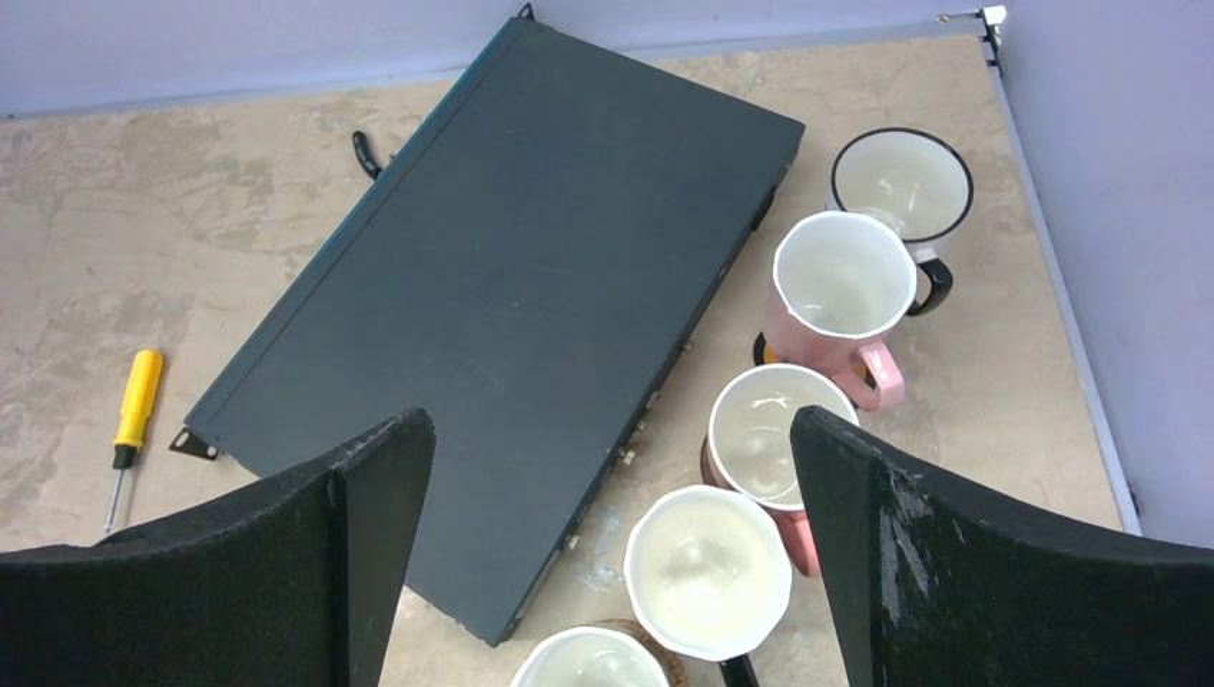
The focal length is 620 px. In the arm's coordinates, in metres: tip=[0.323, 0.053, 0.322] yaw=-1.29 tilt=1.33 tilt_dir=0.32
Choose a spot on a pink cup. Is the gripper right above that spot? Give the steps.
Pink cup: at (841, 299)
Spot straight below the gripper: (664, 534)
Error right in the image: about 0.117 m
Error up in the image: about 0.153 m
Image right, in the arm's axes = (cos(yaw), sin(yaw)) = (cos(-1.29), sin(-1.29)) = (0.277, -0.961)
Image up, in the arm's axes = (-sin(yaw), cos(yaw)) = (0.961, 0.277)
Move = error right * image right + error up * image up = 0.117 * (0.277, -0.961) + 0.153 * (0.961, 0.277) = (0.179, -0.070) m
New position = tip + move = (0.323, 0.053) + (0.179, -0.070) = (0.502, -0.017) m
Distance to move = sqrt(0.179^2 + (-0.070)^2) = 0.192 m
Lined up (within 0.02 m)? 0.192 >= 0.02, so no
